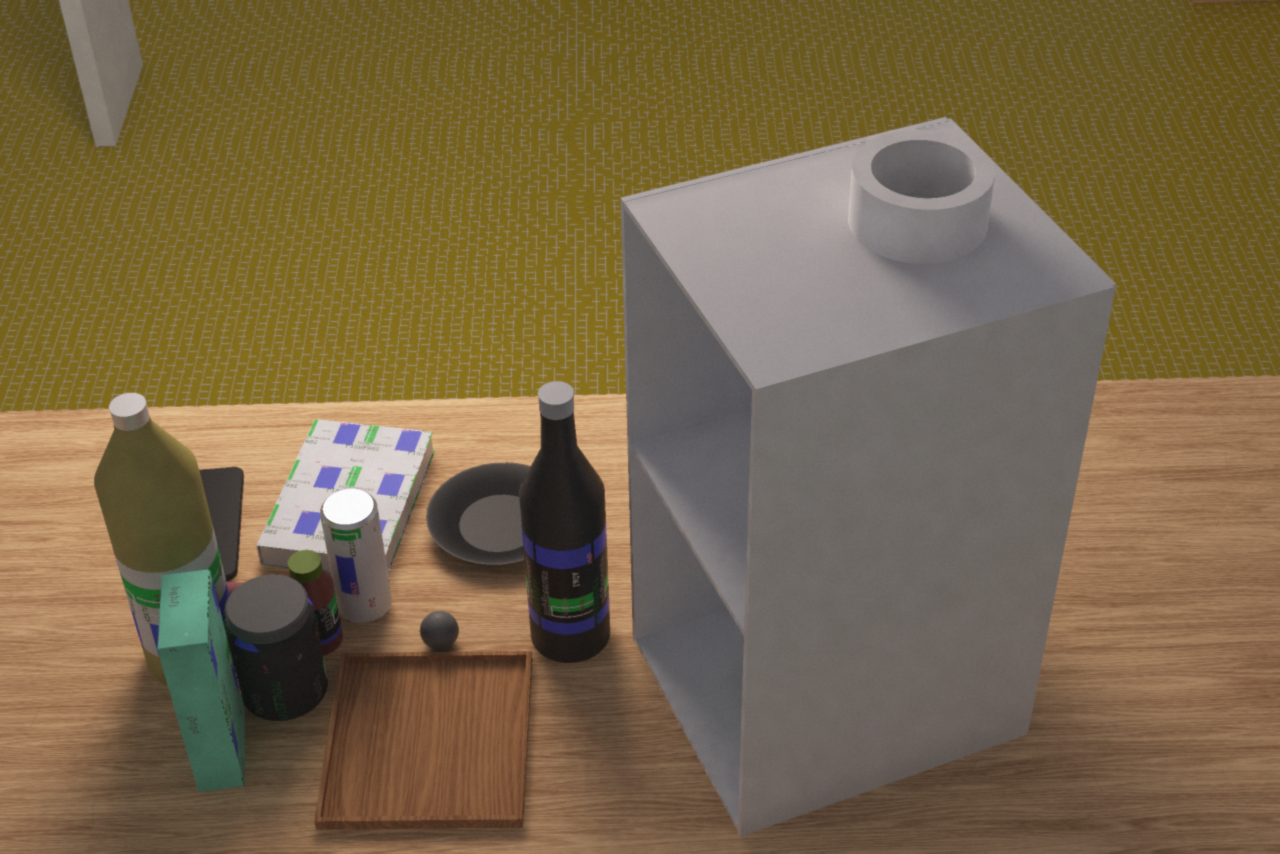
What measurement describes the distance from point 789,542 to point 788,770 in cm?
27.6

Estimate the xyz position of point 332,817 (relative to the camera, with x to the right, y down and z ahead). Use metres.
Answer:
(-0.264, 0.335, 1.582)

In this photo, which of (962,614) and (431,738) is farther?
(431,738)

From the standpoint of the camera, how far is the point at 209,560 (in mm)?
1635

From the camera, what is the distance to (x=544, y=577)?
165.1 centimetres

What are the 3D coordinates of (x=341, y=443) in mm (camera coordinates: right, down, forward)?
(-310, 17, 1915)

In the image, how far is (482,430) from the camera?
6.452 ft

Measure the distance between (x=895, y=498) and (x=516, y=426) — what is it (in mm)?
685

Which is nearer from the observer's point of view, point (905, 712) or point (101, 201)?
point (905, 712)

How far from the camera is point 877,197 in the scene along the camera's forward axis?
131.9 centimetres

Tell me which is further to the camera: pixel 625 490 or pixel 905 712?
pixel 625 490

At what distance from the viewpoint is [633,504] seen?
63.72 inches

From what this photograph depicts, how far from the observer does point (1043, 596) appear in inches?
60.02

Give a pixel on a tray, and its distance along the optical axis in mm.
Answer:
(427,741), 1652 mm

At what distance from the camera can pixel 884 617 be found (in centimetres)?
145.7

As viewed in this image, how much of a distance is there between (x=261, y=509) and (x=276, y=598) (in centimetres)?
27.3

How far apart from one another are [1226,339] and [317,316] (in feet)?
5.283

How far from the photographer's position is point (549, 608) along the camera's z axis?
5.502 ft
